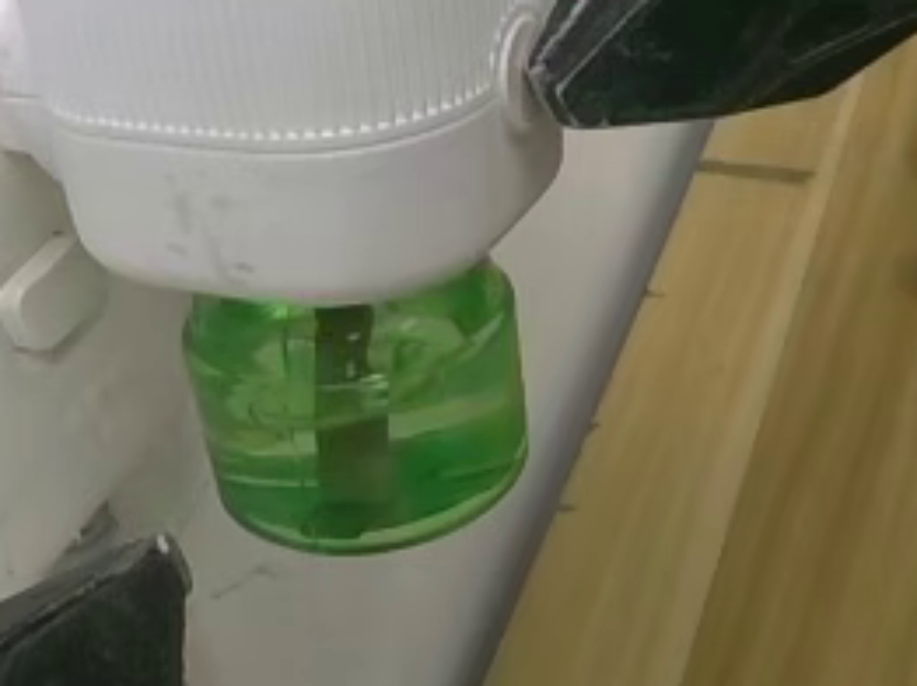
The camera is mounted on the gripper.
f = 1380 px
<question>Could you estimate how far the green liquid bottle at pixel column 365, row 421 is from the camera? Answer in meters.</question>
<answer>approx. 0.154 meters</answer>
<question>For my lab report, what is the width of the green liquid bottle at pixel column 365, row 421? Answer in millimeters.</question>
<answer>approx. 38 millimeters</answer>
